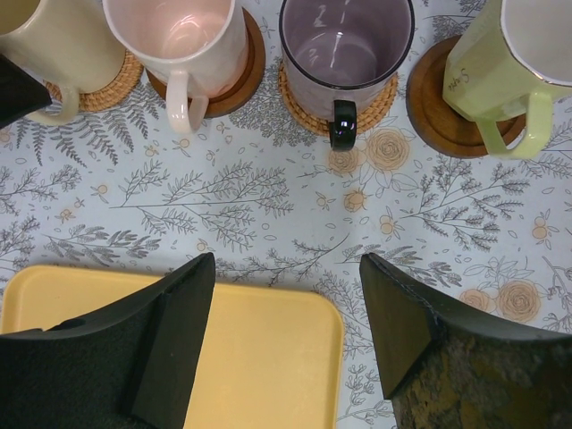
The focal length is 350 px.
Input: From the fingertips, how far forward (along the gripper axis) is the woven coaster at x=374, y=113?
Output: roughly 19.1 centimeters
Input: What's the lateral misalignment of the woven coaster at x=374, y=113 relative to the jaws?
Output: right by 7.6 centimeters
Input: Distance the end effector must still advance to draw level with the grey-purple cup?
Output: roughly 23.1 centimeters
Input: What is the depth value of the yellow rectangular tray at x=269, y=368?
Output: roughly 31.5 centimeters
Input: On which side, left or right, of the fingers is the yellow rectangular tray?
Output: left
